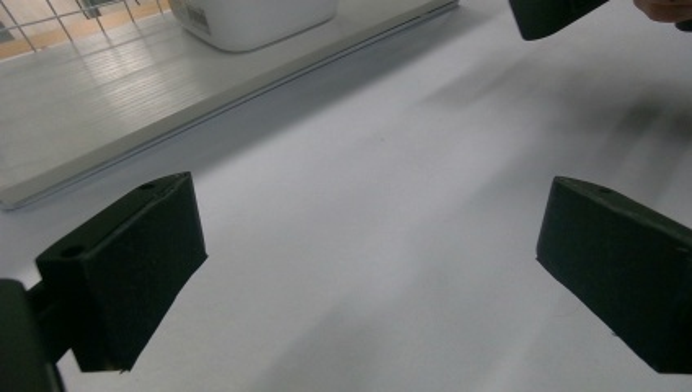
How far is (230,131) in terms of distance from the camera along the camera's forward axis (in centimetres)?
22.7

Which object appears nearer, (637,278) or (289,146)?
(637,278)

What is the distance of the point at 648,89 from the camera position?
0.843ft

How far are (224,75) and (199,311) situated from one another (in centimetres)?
16.2

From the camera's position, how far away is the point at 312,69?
0.271 meters

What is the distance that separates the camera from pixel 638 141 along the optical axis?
218 mm

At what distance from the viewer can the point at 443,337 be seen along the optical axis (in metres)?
0.140

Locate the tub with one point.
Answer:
(252, 17)

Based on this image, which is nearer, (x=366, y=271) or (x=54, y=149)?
(x=366, y=271)

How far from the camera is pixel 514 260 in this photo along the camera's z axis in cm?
16.3

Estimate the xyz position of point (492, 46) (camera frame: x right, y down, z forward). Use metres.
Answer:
(0.124, -0.128, 0.301)

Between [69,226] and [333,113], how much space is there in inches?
6.36

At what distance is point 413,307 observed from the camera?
0.486ft

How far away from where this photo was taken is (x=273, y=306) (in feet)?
0.490

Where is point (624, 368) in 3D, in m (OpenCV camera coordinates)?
(0.104, 0.064, 0.131)

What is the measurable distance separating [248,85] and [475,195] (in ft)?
0.529
